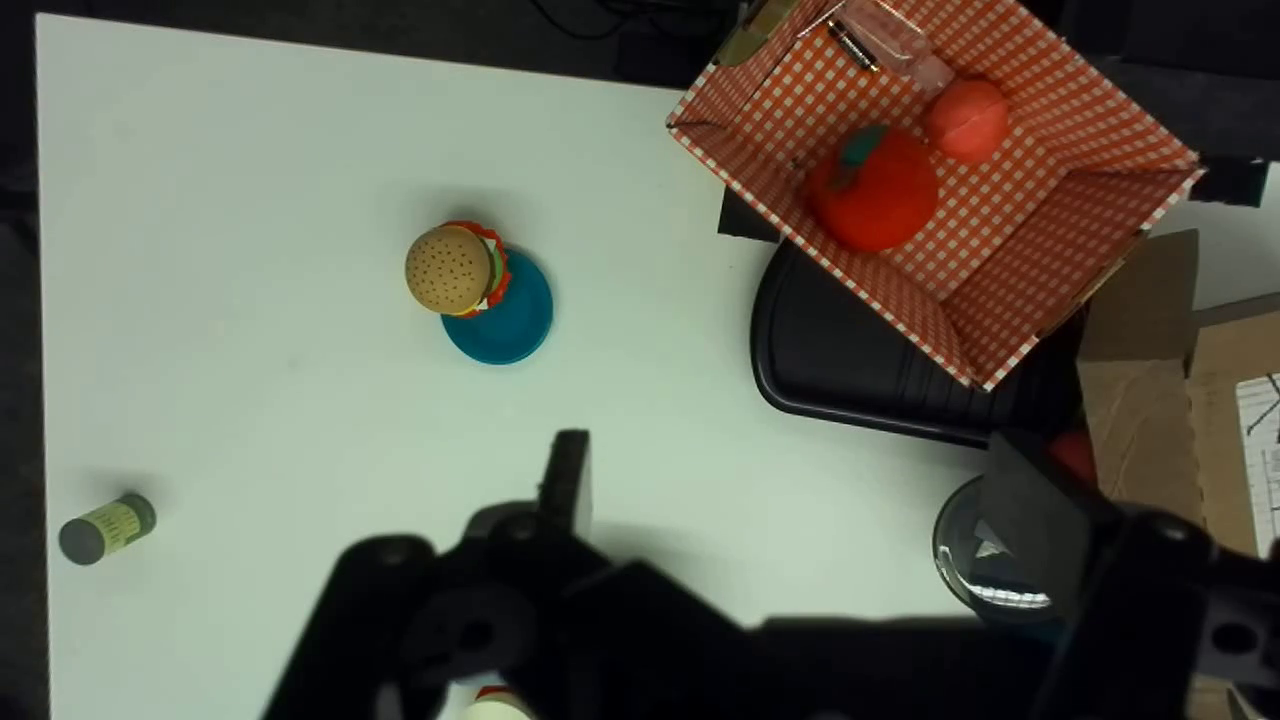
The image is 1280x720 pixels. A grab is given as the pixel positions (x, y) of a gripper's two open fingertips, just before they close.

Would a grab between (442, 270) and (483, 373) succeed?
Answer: No

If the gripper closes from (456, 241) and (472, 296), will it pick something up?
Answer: No

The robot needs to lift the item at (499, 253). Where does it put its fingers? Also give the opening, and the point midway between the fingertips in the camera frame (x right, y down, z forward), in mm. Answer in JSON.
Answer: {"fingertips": [[447, 213], [487, 319]], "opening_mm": 90, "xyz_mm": [-141, -77, 591]}

